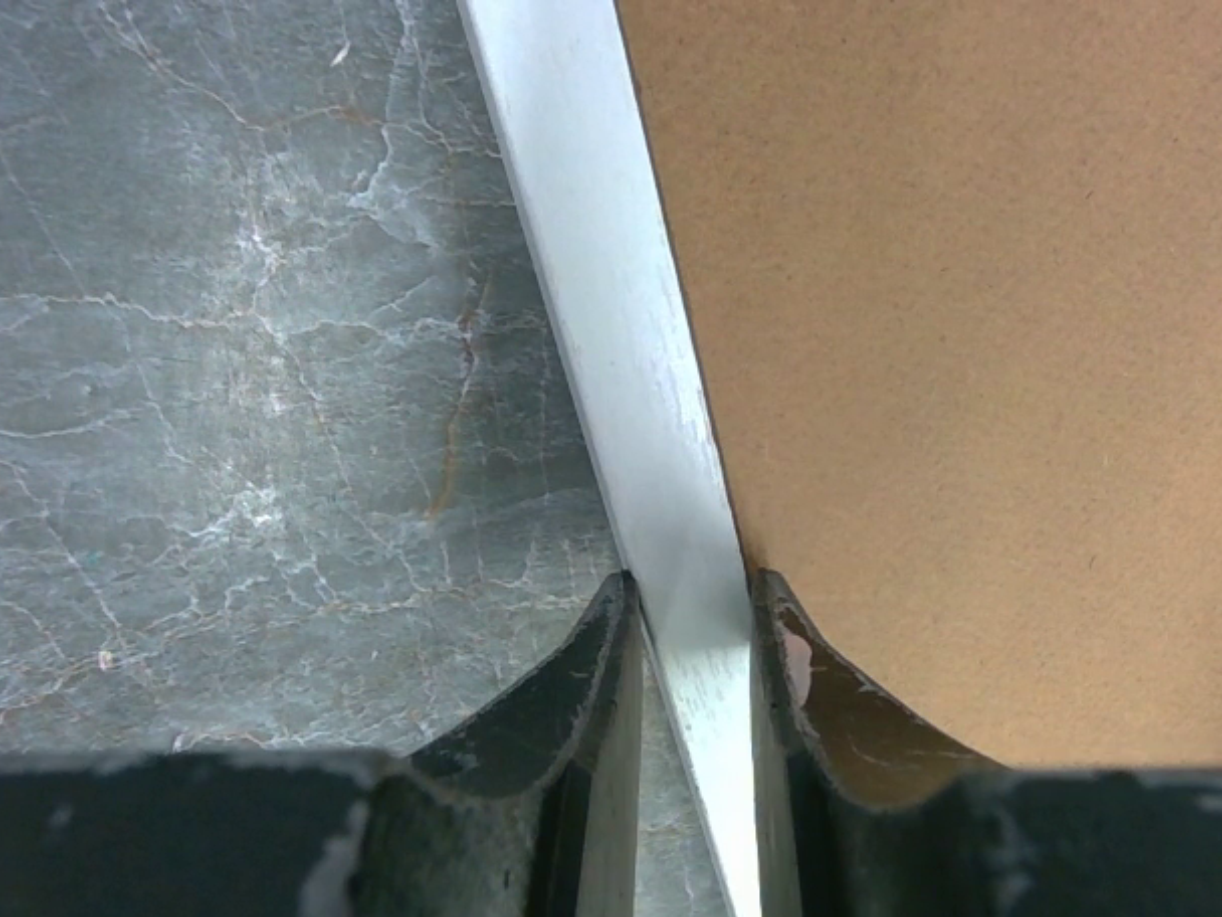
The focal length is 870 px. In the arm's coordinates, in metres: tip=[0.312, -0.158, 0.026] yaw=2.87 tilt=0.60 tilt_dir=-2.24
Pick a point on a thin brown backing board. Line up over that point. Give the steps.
Thin brown backing board: pixel (1112, 250)
Where the gripper would land: (691, 582)
Gap right in the picture ≈ 0.074 m
Gap up in the picture ≈ 0.056 m
Picture right, in the arm's axes = (cos(yaw), sin(yaw)) = (cos(2.87), sin(2.87)) = (-0.963, 0.268)
Picture up, in the arm's axes = (-sin(yaw), cos(yaw)) = (-0.268, -0.963)
Move = gap right × picture right + gap up × picture up = 0.074 × (-0.963, 0.268) + 0.056 × (-0.268, -0.963) = (-0.086, -0.034) m
Goal = tip + move = (0.312, -0.158) + (-0.086, -0.034) = (0.226, -0.192) m
Distance to move = √((-0.086)² + (-0.034)²) = 0.092 m
Lined up before the move (within 0.02 m)? 0.092 ≥ 0.02, so no
